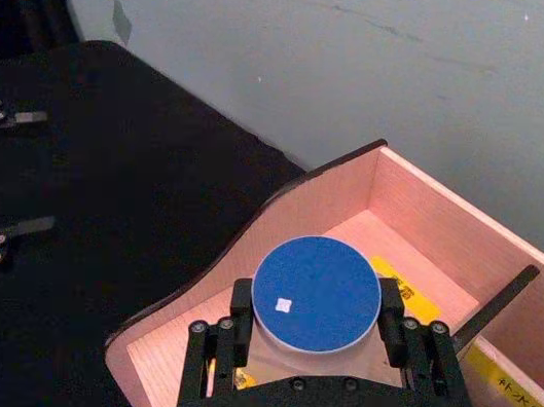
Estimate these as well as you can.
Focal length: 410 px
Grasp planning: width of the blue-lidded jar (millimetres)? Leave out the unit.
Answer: 46
